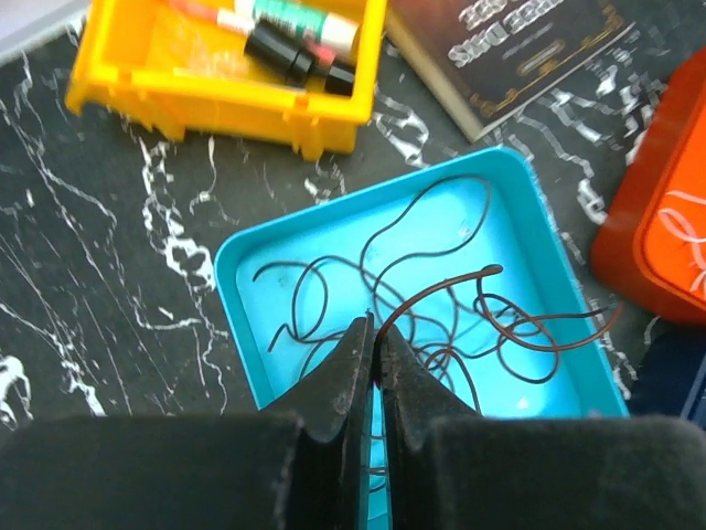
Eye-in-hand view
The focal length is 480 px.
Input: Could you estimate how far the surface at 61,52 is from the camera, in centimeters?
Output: 32.5 cm.
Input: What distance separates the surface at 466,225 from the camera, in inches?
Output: Close to 12.2 in.
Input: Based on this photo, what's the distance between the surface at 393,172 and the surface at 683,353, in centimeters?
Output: Somewhere around 21.2 cm.
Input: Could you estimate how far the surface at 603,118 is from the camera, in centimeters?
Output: 32.4 cm, roughly.
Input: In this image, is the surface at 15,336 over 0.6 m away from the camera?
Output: No
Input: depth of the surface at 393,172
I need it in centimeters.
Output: 31.8 cm or so.
